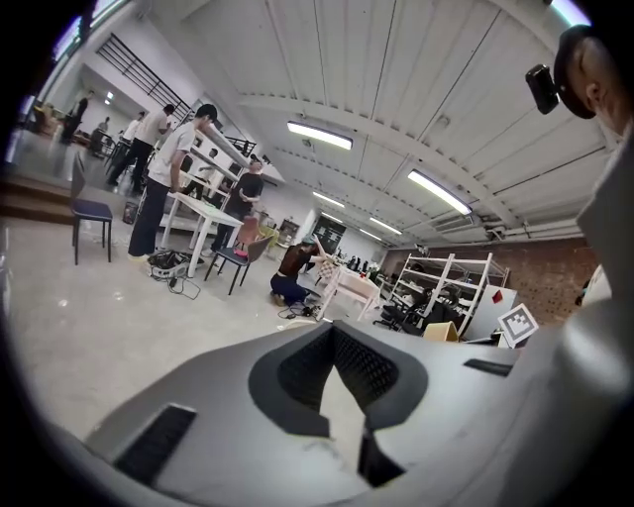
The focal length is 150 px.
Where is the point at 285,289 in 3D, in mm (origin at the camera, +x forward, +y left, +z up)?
(1792, 534, -525)

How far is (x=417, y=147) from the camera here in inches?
62.93

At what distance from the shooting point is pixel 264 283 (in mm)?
2157

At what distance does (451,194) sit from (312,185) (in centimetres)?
398.4

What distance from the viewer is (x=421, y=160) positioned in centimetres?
191.1

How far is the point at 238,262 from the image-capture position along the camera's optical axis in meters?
1.386

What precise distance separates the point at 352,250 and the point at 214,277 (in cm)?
388.1

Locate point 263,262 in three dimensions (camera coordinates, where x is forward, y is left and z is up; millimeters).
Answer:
(3099, 1434, -329)

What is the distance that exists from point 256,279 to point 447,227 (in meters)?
4.076

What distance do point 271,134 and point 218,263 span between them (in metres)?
3.029

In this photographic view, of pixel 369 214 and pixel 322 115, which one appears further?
pixel 369 214

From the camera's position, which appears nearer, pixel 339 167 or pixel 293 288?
pixel 293 288

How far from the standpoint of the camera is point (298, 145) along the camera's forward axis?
2972mm

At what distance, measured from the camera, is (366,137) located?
2.026 meters

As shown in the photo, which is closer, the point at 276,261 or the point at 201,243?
the point at 201,243

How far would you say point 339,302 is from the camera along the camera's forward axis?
9.822ft

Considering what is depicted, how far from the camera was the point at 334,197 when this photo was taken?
475.4cm
